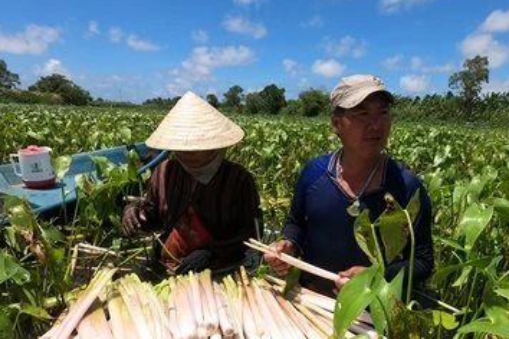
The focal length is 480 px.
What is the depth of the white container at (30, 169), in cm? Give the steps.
Edges: (13, 166), (53, 166)
Physical span ≈ 25.2 cm
Span in the image = 53 − 13 = 40 px
Distance from the camera = focal length × physical span ÷ span in the image = 480 × 25.2 ÷ 40 = 302.4 cm
